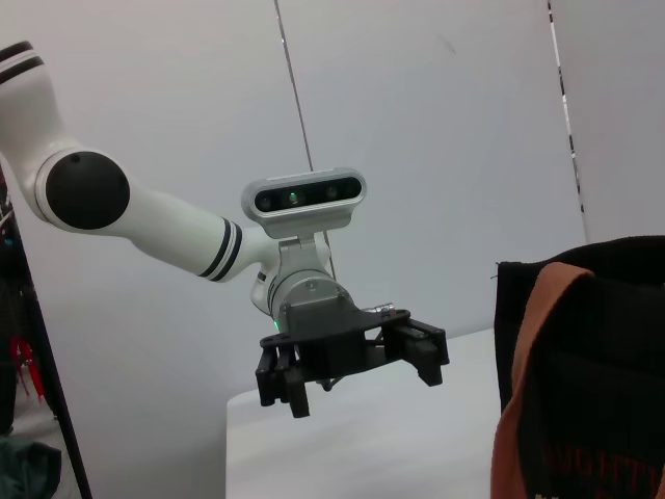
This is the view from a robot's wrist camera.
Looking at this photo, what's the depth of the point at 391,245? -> about 931 mm
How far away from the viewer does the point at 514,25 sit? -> about 935 mm
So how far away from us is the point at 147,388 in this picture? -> about 876 mm
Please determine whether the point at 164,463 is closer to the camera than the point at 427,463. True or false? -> false
